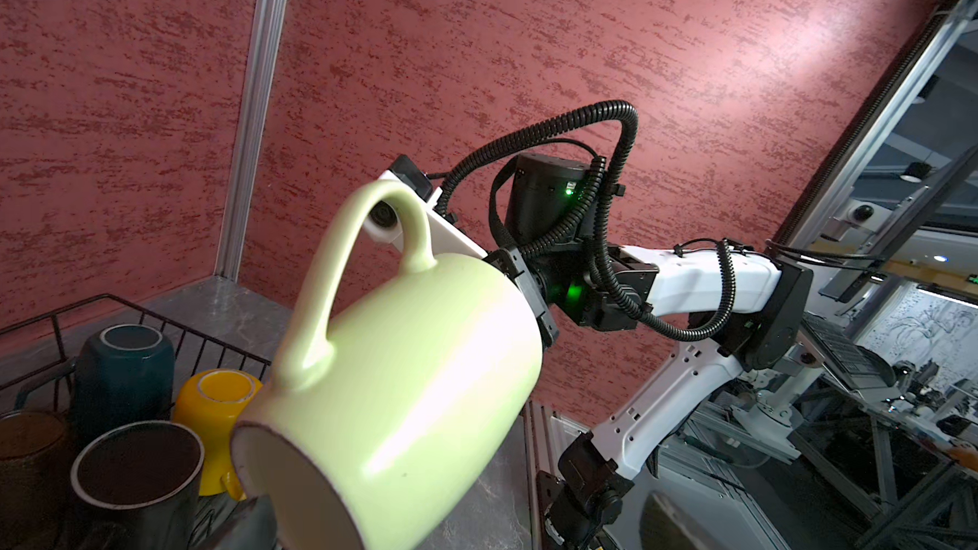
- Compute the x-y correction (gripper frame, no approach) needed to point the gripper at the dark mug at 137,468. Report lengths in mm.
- The alignment correction needed for the dark mug at 137,468 in the tool frame is 241 millimetres to the left and 144 millimetres down.
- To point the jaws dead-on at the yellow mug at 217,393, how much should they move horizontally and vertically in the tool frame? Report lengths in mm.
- You'd move 235 millimetres to the left and 153 millimetres down.
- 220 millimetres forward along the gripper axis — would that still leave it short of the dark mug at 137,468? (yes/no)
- no
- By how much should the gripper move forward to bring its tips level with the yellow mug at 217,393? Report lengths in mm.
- Approx. 234 millimetres.
